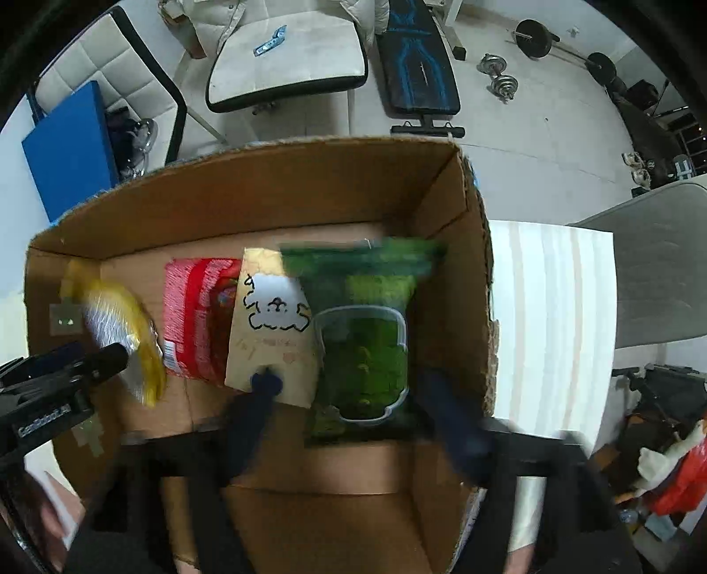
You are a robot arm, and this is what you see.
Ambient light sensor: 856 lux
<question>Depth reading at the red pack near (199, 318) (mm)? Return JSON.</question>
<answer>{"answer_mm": 172}</answer>
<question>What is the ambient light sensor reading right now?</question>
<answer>The ambient light sensor reads 856 lux.</answer>
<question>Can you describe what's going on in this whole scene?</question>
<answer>Dark gripper fingers reach over an open cardboard box holding a green bag, a cream pack with a cartoon white animal, a red packet and a yellow and silver item. Around the box are white padded chairs, a striped cloth and some exercise gear, including a bench, a dumbbell and a barbell on a pale tiled floor.</answer>
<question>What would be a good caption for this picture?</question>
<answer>A gripper hovers over colourful packets in a cardboard box, with workout equipment in the background.</answer>
